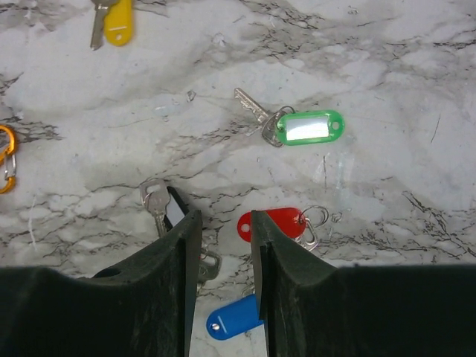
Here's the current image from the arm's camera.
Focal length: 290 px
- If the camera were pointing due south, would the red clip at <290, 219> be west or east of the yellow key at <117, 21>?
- west
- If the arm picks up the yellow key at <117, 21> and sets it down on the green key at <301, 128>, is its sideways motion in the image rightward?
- yes
